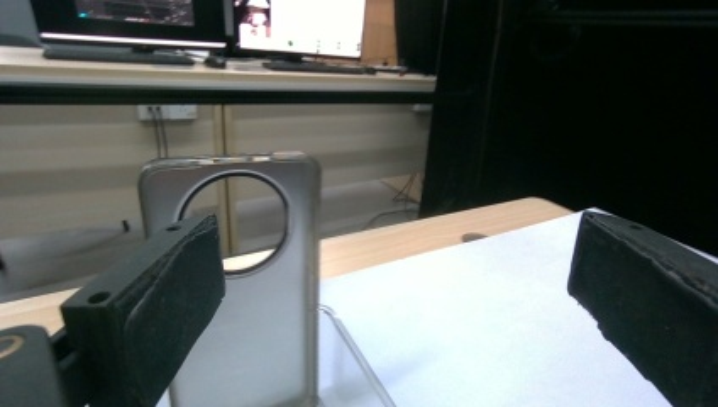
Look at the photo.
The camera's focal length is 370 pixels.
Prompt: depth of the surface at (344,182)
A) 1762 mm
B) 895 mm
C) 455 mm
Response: A

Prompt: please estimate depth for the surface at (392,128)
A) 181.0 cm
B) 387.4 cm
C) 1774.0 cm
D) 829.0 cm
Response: A

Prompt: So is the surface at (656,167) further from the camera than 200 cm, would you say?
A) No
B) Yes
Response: A

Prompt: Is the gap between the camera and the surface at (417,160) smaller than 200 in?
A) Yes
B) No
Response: A

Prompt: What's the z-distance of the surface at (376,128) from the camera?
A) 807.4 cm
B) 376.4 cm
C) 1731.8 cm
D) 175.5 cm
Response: D

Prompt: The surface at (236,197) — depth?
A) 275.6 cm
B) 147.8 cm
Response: B

